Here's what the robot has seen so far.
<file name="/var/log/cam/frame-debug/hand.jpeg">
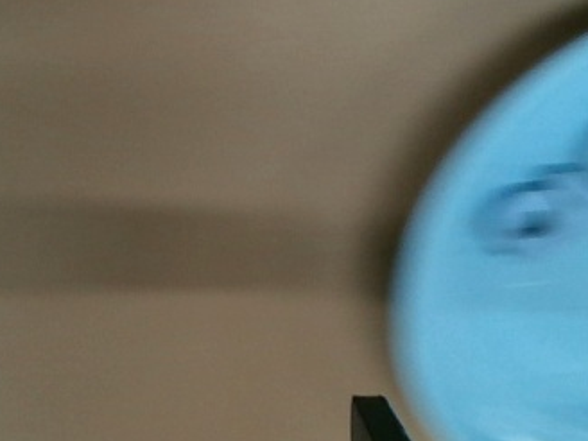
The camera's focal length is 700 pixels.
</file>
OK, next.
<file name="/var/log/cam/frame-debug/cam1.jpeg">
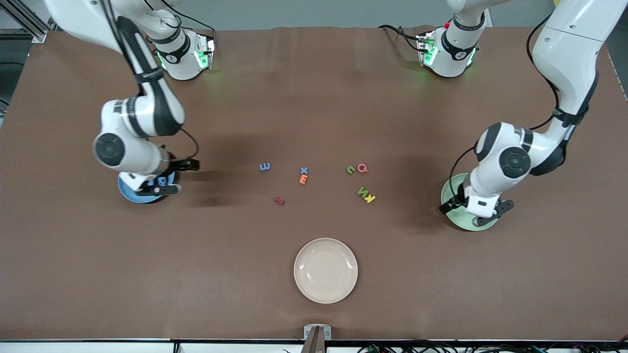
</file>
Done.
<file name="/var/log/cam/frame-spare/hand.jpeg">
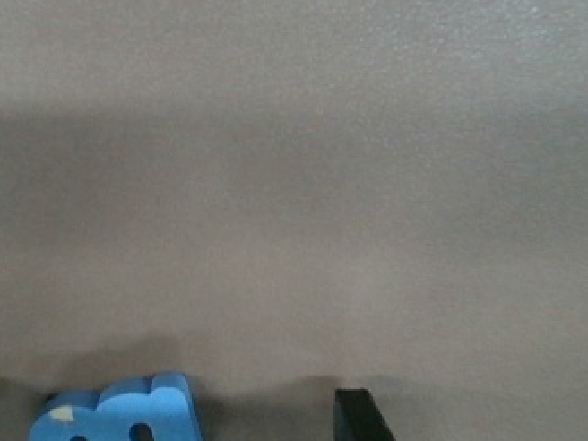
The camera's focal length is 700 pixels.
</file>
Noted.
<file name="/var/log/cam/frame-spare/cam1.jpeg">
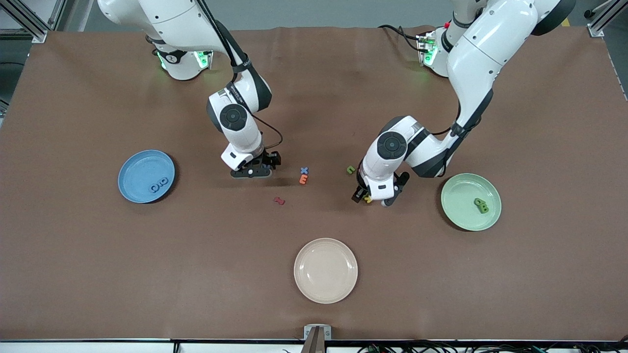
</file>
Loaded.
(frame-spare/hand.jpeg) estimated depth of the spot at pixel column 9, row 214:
0.143 m
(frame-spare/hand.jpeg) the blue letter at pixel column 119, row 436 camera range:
0.148 m
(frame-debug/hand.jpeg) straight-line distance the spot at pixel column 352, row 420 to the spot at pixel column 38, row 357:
0.149 m
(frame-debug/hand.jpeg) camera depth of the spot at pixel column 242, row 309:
0.254 m
